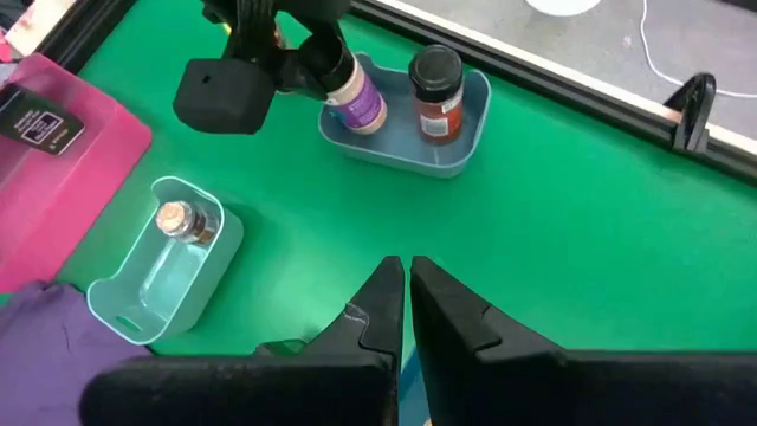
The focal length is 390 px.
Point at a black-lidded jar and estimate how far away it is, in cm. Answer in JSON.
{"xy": [434, 71], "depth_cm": 31.5}
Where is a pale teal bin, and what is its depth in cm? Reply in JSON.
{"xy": [148, 302], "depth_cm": 42.6}
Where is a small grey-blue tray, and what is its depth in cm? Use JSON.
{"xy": [395, 141], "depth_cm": 42.0}
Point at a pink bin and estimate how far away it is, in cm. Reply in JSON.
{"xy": [59, 188], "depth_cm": 41.6}
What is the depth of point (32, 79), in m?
0.495
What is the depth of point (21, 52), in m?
0.592
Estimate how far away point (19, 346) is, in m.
0.439
